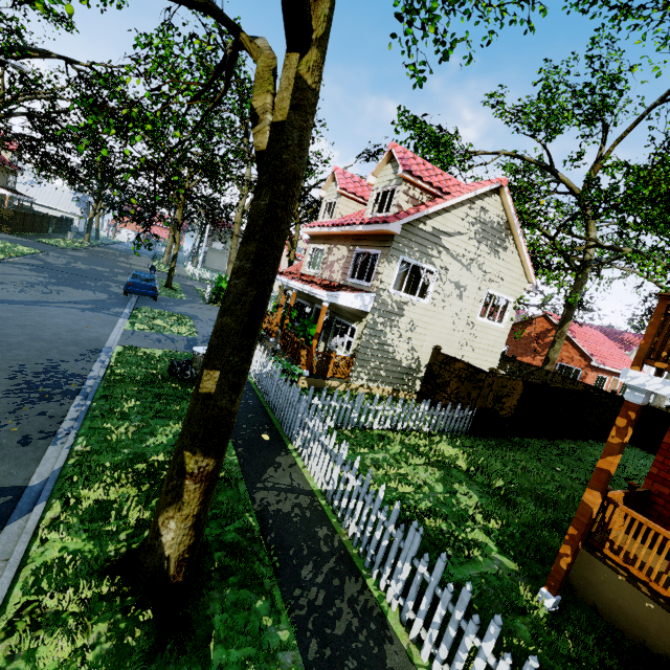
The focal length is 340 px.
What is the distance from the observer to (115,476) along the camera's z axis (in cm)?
526

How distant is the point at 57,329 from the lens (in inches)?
439

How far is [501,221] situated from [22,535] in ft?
53.9

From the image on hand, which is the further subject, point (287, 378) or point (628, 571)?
point (287, 378)

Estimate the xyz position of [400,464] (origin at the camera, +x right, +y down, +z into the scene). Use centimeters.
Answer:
(162, 320, 828)

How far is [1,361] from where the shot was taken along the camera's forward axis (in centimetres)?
802

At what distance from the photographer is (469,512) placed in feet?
23.1

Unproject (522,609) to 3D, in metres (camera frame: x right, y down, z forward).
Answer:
(2.74, 4.01, 4.89)

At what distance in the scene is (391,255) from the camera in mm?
12148

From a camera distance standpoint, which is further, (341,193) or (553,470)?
(341,193)

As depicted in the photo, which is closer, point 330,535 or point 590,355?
point 330,535

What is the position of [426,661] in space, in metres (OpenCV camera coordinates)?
(1.06, 3.76, 3.87)

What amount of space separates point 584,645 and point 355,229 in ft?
41.3

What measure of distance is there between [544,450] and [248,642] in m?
12.8

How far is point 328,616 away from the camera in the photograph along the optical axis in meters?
4.07

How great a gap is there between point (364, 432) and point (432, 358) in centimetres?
588

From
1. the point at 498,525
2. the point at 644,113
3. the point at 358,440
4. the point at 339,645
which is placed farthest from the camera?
the point at 644,113

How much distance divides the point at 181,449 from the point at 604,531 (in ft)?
21.5

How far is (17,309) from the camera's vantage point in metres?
11.9

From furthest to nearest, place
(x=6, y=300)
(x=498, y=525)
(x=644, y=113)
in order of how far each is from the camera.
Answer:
(x=644, y=113), (x=6, y=300), (x=498, y=525)

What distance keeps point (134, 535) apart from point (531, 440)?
46.5 feet

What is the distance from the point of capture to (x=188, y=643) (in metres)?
3.34

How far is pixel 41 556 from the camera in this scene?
3.93 meters
